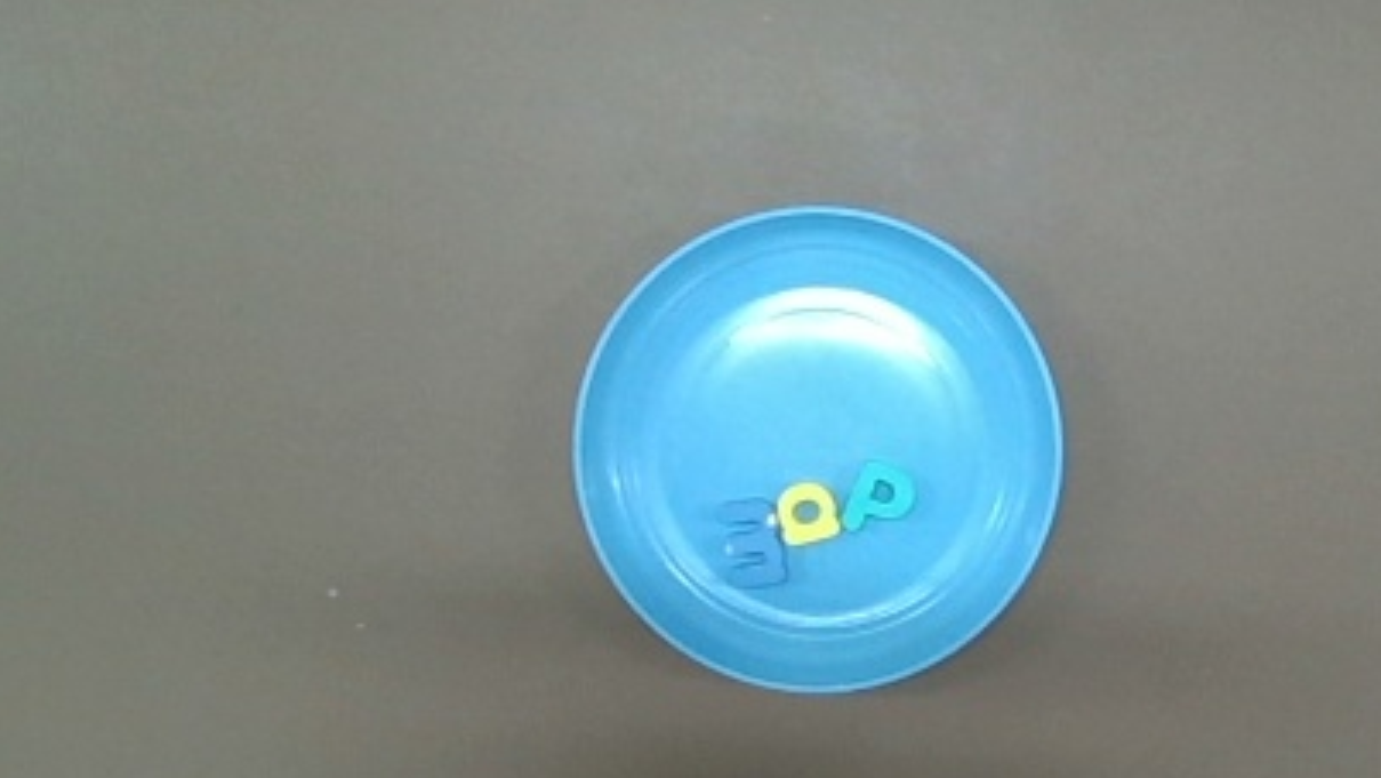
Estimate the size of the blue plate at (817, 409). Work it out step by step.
Real span ~ 19.6 cm
Edges: (577, 450), (1060, 450)
Span in pixels = 1060 - 577 = 483 px
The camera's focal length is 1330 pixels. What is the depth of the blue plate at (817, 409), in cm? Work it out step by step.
Distance = focal length * real span / span in pixels = 1330 * 19.6 / 483 = 54.0 cm
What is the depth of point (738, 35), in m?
0.55
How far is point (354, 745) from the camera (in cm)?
56.9
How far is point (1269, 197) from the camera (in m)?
0.56
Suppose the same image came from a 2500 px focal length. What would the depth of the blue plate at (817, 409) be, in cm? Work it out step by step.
Distance = focal length * real span / span in pixels = 2500 * 19.6 / 483 = 101.4 cm
